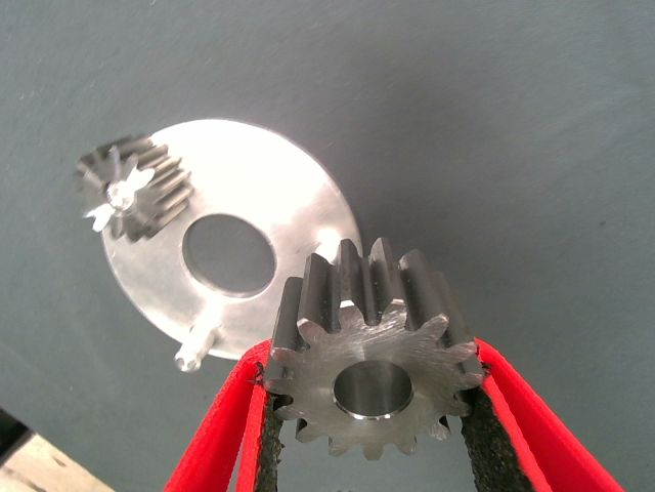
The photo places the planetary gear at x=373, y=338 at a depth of 7.0 cm.
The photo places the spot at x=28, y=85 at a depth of 17.6 cm.
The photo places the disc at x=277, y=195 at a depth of 18.1 cm.
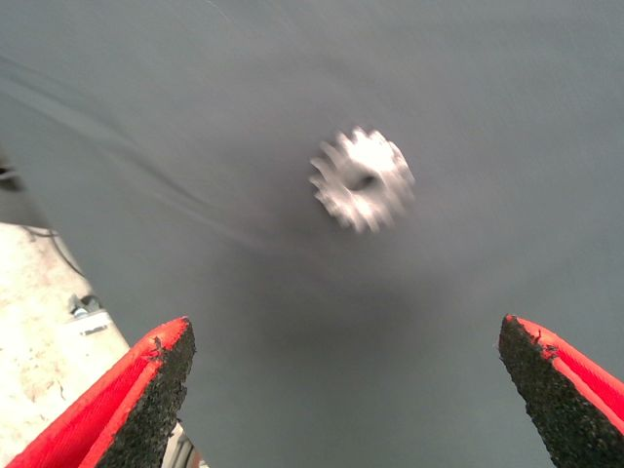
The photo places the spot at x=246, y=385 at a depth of 23.9 cm.
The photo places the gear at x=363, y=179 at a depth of 17.5 cm.
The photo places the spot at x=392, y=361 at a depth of 23.1 cm.
